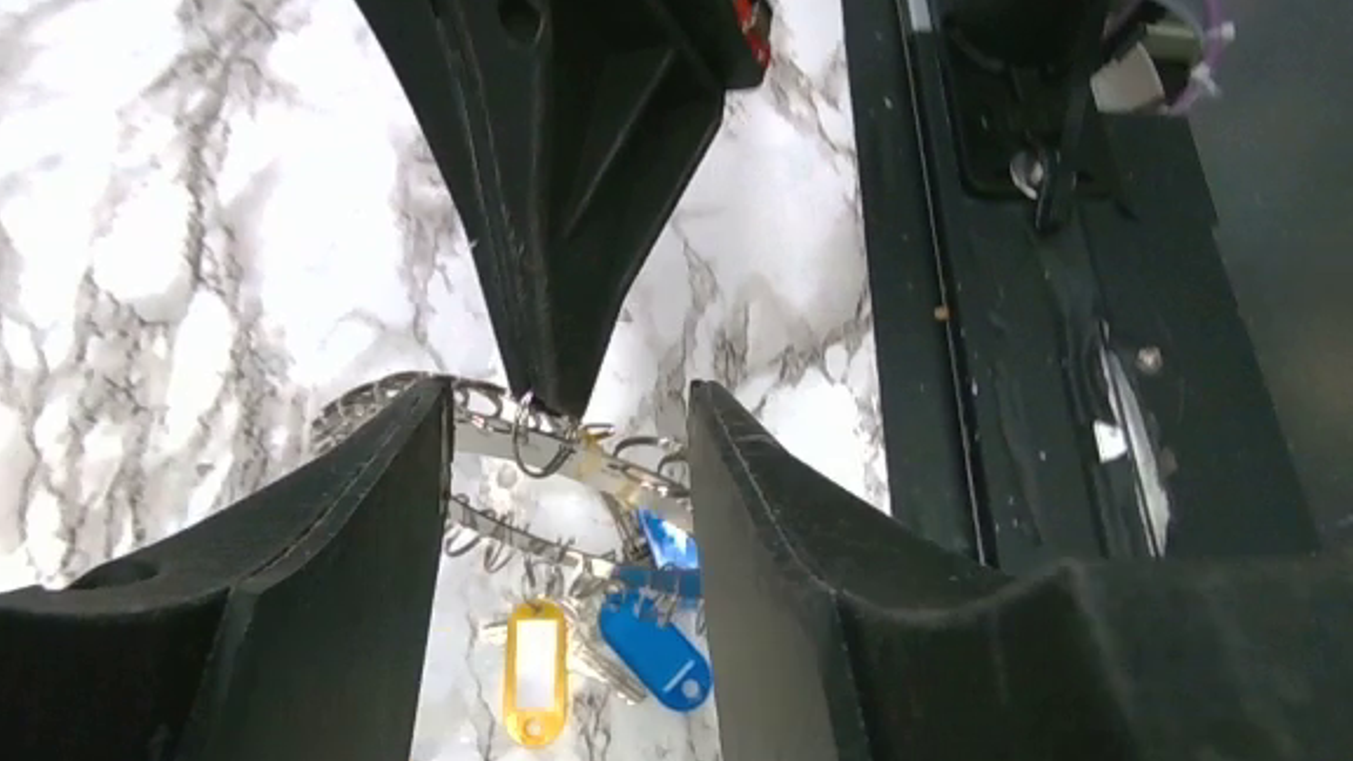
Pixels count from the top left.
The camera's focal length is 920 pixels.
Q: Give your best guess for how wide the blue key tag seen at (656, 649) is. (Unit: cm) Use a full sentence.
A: The estimated width of the blue key tag seen at (656, 649) is 2.1 cm.
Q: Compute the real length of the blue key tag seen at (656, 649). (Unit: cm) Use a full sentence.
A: Judging from the image, the blue key tag seen at (656, 649) is about 4.8 cm long.
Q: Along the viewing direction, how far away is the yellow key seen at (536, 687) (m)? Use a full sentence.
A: The range from the camera to the yellow key seen at (536, 687) is 0.327 m.
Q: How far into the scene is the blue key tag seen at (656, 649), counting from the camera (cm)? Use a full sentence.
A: The distance between the lens and the blue key tag seen at (656, 649) is 32.9 cm.
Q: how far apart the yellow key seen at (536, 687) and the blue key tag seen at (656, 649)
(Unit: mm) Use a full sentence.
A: The distance from the yellow key seen at (536, 687) to the blue key tag seen at (656, 649) is 45 mm.
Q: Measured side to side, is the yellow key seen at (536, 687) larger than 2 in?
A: Nope
